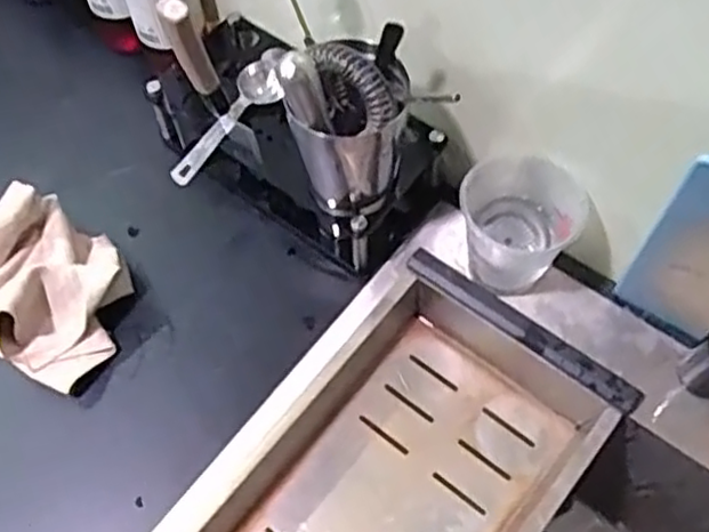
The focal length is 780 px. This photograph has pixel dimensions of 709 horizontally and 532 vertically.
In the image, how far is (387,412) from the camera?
2.123 ft

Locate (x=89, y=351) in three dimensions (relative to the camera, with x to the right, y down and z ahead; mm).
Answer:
(-210, 68, 606)

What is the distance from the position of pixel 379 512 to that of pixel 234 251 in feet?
0.812

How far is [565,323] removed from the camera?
24.43 inches

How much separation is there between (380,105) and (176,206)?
250 millimetres

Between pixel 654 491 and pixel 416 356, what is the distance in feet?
0.747

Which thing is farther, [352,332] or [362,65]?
[352,332]

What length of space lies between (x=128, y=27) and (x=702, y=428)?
0.620 metres

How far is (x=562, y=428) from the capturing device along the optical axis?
64.6cm

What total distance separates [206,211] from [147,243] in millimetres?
59

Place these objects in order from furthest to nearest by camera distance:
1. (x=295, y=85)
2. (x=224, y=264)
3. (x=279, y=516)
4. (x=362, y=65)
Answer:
(x=224, y=264) → (x=279, y=516) → (x=362, y=65) → (x=295, y=85)

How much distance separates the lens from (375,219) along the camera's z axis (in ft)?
2.029

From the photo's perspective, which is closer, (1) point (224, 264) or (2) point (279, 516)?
(2) point (279, 516)

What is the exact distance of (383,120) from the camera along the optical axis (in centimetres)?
51.9

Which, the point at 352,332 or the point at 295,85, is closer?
the point at 295,85

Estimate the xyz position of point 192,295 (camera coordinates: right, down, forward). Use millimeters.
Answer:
(-140, 25, 662)

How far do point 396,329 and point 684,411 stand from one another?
23.3cm

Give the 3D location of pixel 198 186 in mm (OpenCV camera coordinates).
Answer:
(-141, -71, 693)

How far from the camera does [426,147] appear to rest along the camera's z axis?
25.17 inches

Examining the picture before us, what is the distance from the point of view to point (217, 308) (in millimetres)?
653

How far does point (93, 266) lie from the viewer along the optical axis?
608 mm

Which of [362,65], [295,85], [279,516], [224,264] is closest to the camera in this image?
[295,85]

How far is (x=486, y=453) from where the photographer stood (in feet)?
2.067
